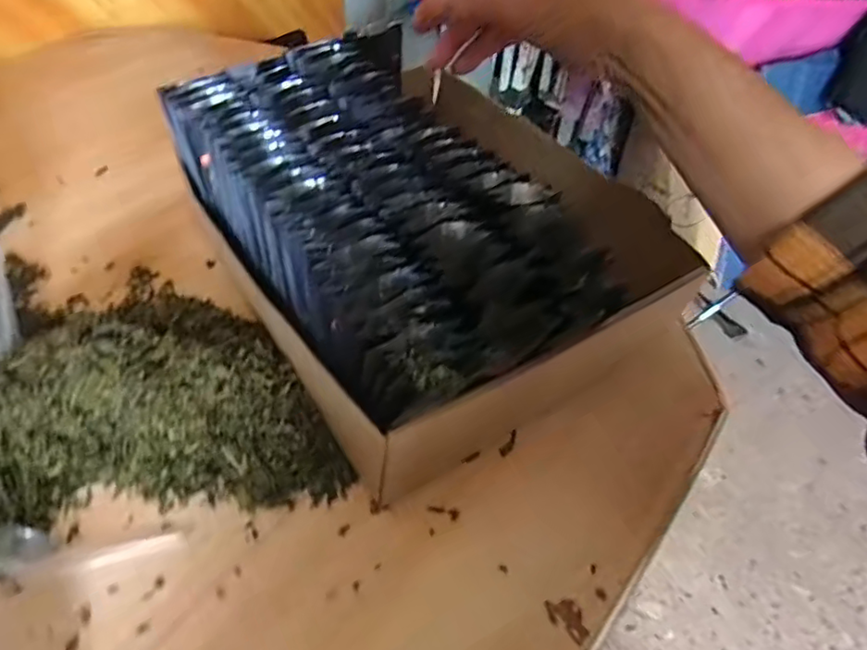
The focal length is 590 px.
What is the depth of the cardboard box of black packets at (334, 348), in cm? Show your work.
Edges: (229, 68), (476, 456)
Actual size ≈ 35.0 cm
Apparent size = √((476 - 229)² + (456 - 68)²) = 460 px
Distance from the camera = focal length × actual size / apparent size = 590 × 35.0 / 460 = 44.9 cm
